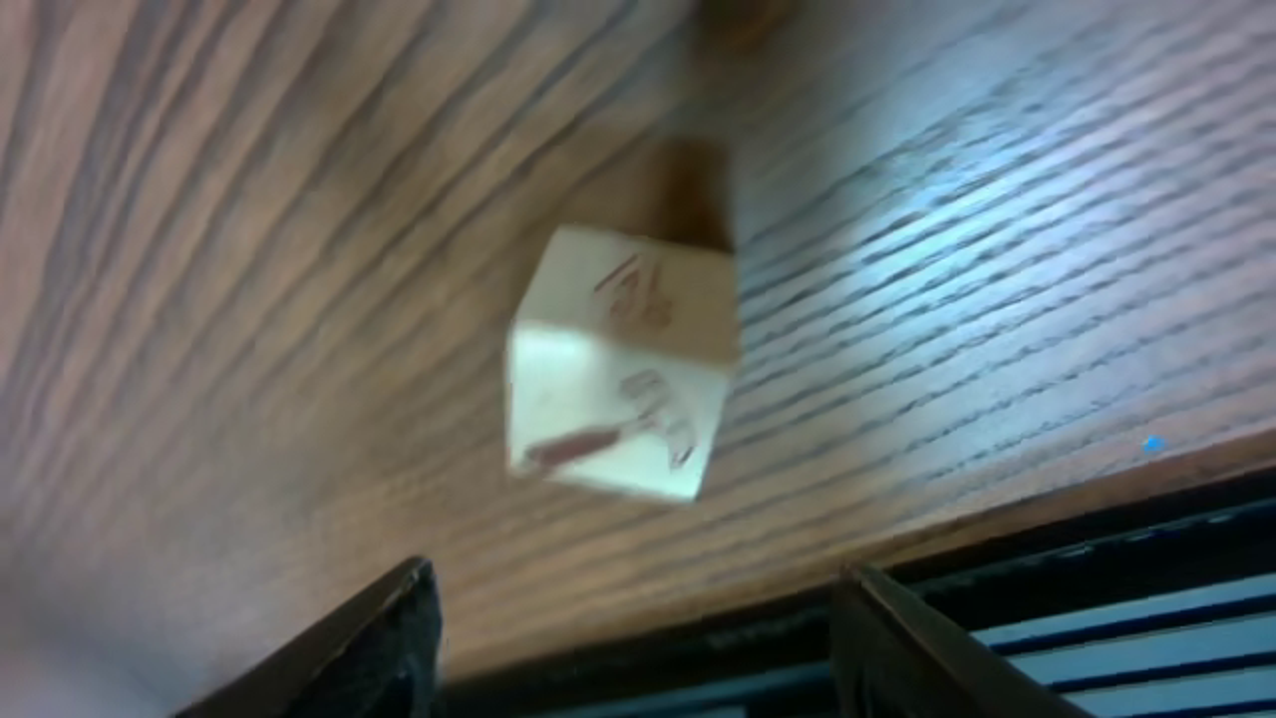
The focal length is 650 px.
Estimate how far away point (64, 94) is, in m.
0.107
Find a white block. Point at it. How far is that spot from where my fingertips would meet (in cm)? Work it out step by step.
Where the fingertips would meet: pixel (630, 594), depth ≈ 9.5 cm
White block: pixel (623, 358), depth ≈ 8.8 cm
Forward = object depth - fingertip depth = 8.8 - 9.5 = -0.7 cm
Right of the fingertips ≈ -0.1 cm
Down from the fingertips ≈ -3.5 cm
Total distance = √(forward² + right² + down²) = √((-0.7)² + (-0.1)² + (-3.5)²) = 3.6 cm
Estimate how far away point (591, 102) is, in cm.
9.6
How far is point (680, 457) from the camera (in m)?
0.096
